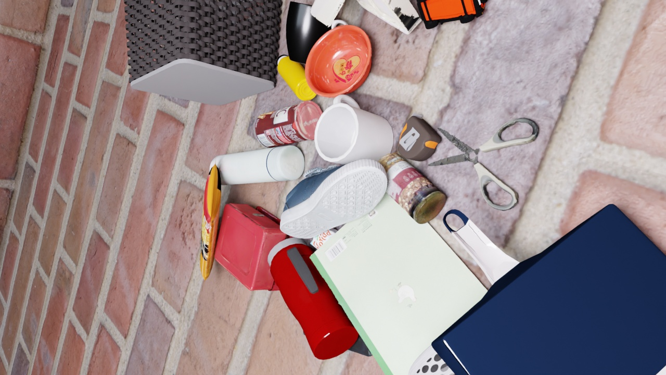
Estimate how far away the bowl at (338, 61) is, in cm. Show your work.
Edge pixels: (338, 25), (338, 95)
Physical span parallel to the image plane ~ 11.9 cm
Span in the image = 95 - 25 = 70 px
Focal length ~ 480 px
Distance = focal length * physical span / span in the image = 480 * 11.9 / 70 = 81.6 cm
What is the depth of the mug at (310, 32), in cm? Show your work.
Edge pixels: (302, 3), (303, 64)
Physical span parallel to the image plane ~ 11.1 cm
Span in the image = sqrt((303 - 302)**2 + (64 - 3)**2) = 61 px
Distance = focal length * physical span / span in the image = 480 * 11.1 / 61 = 87.3 cm
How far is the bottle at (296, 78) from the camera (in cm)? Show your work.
Edge pixels: (280, 56), (313, 98)
Physical span parallel to the image plane ~ 10.2 cm
Span in the image = sqrt((313 - 280)**2 + (98 - 56)**2) = 53 px
Distance = focal length * physical span / span in the image = 480 * 10.2 / 53 = 92.4 cm
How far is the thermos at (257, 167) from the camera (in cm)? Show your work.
Edge pixels: (210, 166), (303, 155)
Physical span parallel to the image plane ~ 18.8 cm
Span in the image = sqrt((303 - 210)**2 + (166 - 155)**2) = 94 px
Distance = focal length * physical span / span in the image = 480 * 18.8 / 94 = 96.0 cm
